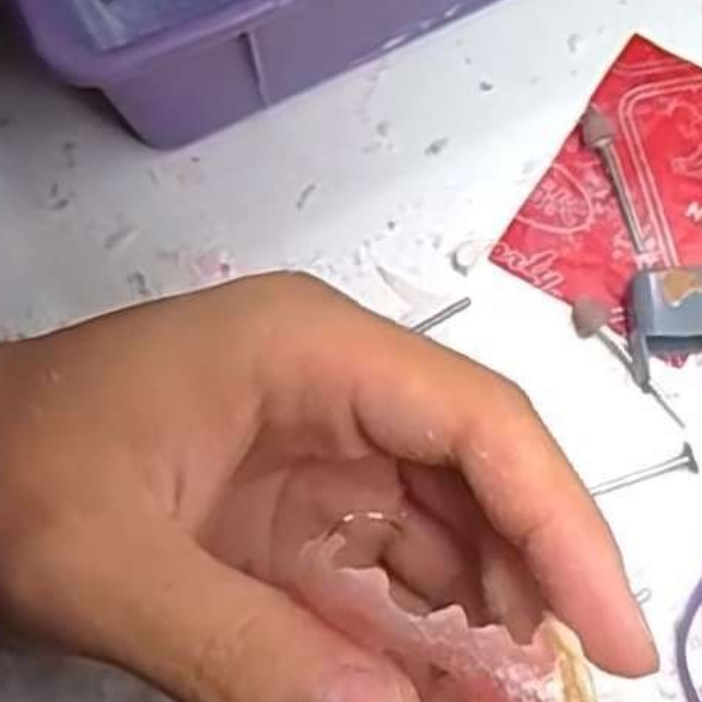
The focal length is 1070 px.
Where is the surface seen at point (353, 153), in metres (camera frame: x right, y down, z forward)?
(0.001, -0.056, 0.302)

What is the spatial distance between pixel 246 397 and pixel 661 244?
154 mm

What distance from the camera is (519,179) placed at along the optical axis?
0.295 m

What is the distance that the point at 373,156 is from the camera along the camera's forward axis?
0.302m

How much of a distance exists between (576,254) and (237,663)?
165 millimetres

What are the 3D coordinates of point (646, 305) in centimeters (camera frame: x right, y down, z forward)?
(7.4, -1.1, 26.3)

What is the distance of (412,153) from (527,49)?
47mm

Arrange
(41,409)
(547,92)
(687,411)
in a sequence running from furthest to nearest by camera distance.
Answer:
(547,92) > (687,411) > (41,409)

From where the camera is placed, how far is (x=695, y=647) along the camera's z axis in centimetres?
25.2

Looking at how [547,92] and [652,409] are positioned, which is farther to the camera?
[547,92]

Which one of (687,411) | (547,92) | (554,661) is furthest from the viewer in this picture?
(547,92)

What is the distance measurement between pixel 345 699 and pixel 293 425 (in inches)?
1.76

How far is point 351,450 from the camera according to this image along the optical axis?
0.593ft

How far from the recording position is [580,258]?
0.936 feet

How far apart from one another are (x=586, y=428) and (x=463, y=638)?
125 mm

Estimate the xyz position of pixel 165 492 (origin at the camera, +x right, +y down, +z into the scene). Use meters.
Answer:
(-0.029, 0.022, 0.172)

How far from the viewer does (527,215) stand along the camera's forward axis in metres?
0.289

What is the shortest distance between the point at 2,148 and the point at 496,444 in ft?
0.675

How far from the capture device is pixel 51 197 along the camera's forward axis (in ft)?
1.001

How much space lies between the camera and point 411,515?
7.73 inches

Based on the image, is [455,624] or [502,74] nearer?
[455,624]

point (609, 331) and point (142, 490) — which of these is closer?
point (142, 490)

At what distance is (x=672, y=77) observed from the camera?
299 millimetres
